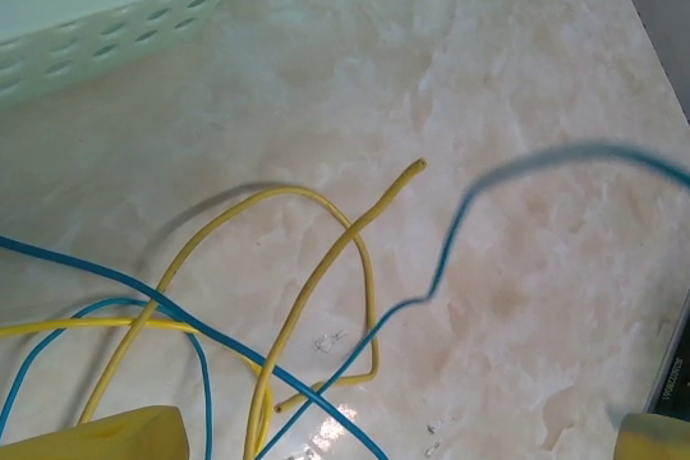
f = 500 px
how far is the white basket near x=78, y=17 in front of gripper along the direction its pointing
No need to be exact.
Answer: roughly 4 centimeters
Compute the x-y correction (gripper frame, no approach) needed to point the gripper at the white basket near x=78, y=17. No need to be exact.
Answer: left: 7 centimeters, up: 7 centimeters
